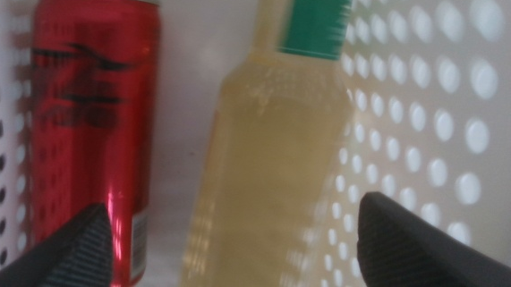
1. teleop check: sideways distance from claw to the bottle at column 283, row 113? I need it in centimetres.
right by 2.3
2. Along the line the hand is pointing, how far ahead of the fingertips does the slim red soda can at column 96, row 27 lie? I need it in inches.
3.2
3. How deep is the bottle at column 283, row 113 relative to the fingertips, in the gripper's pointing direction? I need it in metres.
0.074
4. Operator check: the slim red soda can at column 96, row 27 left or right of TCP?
left
